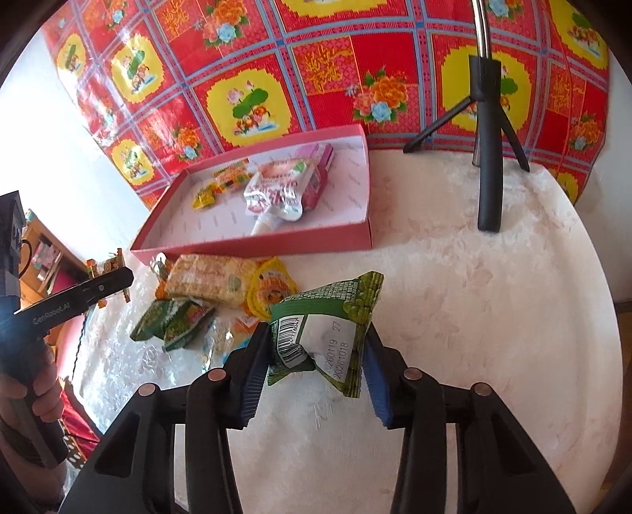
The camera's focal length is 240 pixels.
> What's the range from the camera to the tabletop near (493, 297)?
Its depth is about 137 mm.
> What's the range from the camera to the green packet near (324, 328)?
Its depth is about 96 mm.
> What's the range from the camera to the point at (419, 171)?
Its depth is about 229 mm.
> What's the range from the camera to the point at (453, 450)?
Its depth is about 91 mm.
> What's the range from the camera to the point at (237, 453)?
Its depth is about 119 mm.
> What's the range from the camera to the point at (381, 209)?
Its depth is about 209 mm.
